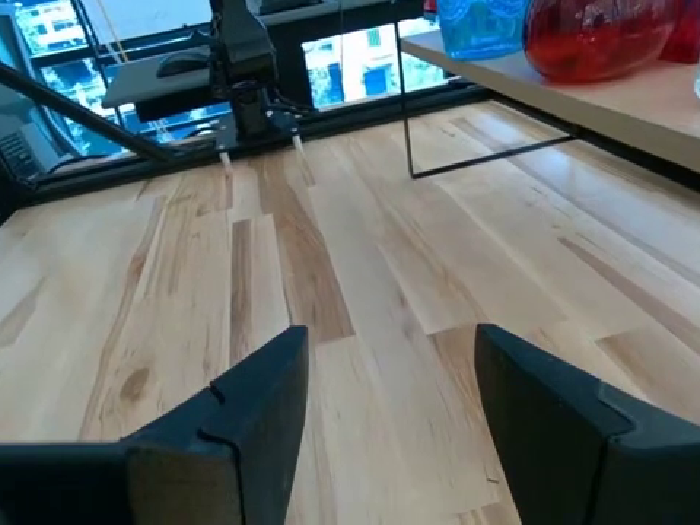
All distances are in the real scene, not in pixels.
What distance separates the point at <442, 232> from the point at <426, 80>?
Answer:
18.6 inches
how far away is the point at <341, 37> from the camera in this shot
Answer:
42.5 inches
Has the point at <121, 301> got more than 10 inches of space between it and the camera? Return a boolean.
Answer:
True
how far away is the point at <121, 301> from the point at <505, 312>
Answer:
12.6 inches
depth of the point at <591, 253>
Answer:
14.2 inches
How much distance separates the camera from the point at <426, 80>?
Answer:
31.5 inches
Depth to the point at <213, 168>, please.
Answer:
26.9 inches
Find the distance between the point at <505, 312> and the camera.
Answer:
12.6 inches
